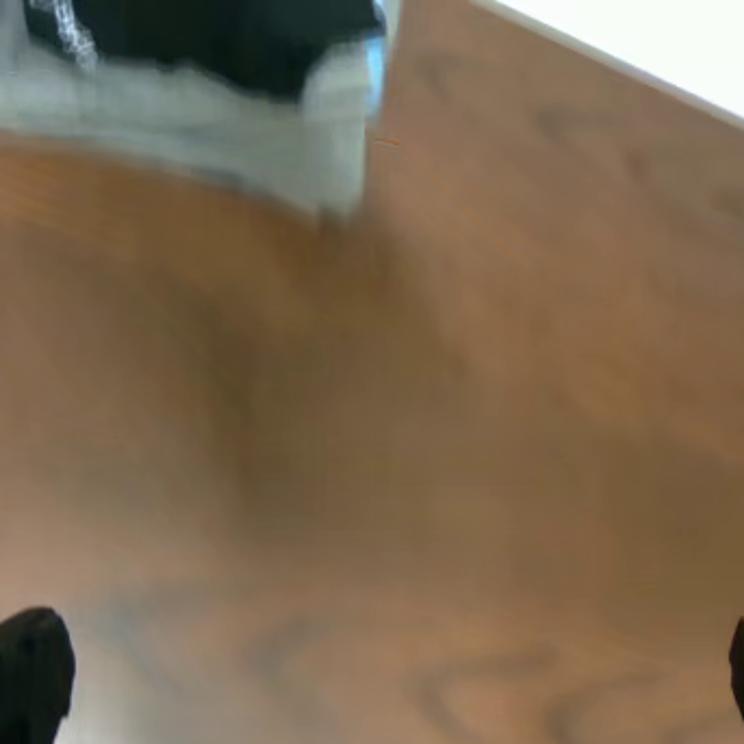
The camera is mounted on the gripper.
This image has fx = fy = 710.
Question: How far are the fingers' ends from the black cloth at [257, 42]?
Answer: Close to 408 millimetres.

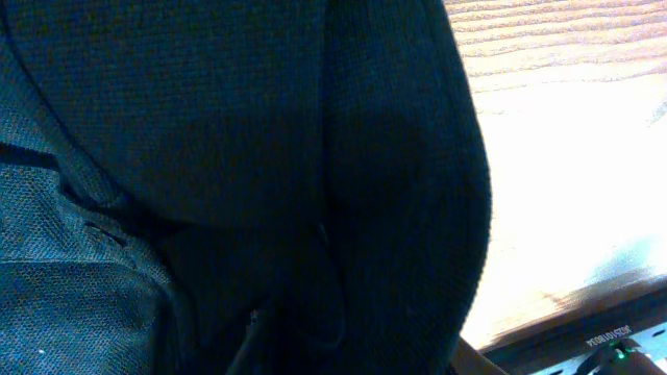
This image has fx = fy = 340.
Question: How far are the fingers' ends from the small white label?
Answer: Close to 329 millimetres.

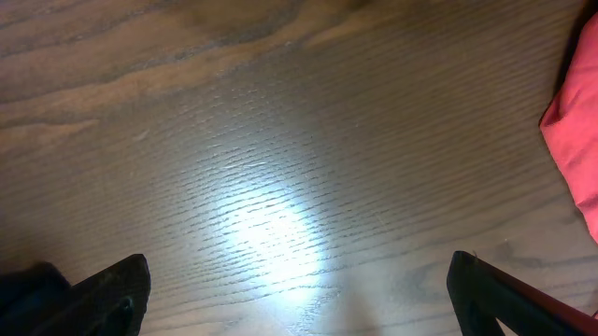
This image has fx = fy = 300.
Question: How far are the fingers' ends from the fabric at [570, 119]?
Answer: Close to 212 millimetres.

